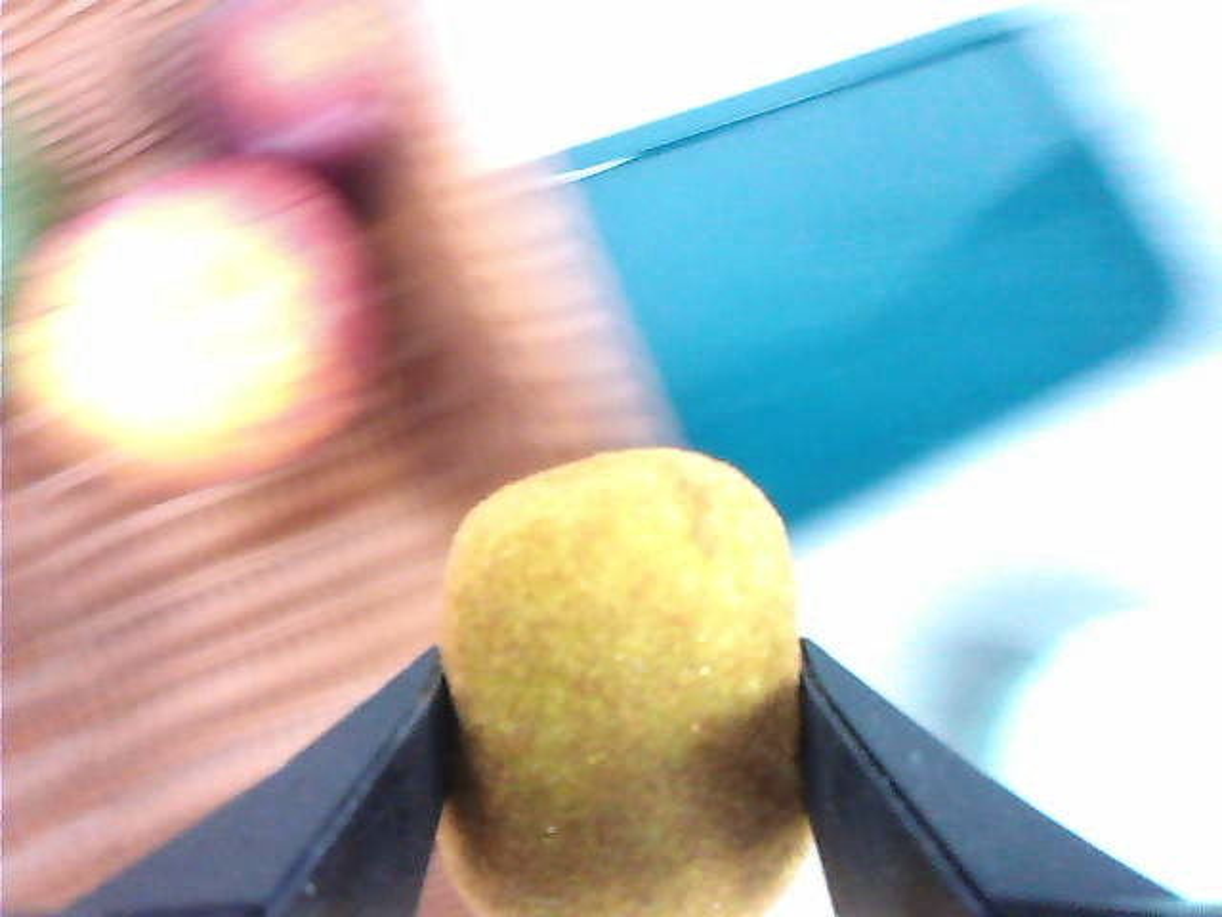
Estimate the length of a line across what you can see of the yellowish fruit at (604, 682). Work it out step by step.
Physical size ≈ 4.4 cm
Edges: (447, 682), (800, 682)
Apparent size = 800 - 447 = 353 px
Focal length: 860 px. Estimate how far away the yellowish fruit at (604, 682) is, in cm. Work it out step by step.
Depth = focal length * physical size / apparent size = 860 * 4.4 / 353 = 10.7 cm
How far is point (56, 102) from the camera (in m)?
0.26
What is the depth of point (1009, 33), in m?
0.39
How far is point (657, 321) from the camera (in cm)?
31.2
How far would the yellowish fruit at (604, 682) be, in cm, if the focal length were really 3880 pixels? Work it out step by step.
Depth = focal length * physical size / apparent size = 3880 * 4.4 / 353 = 48.4 cm
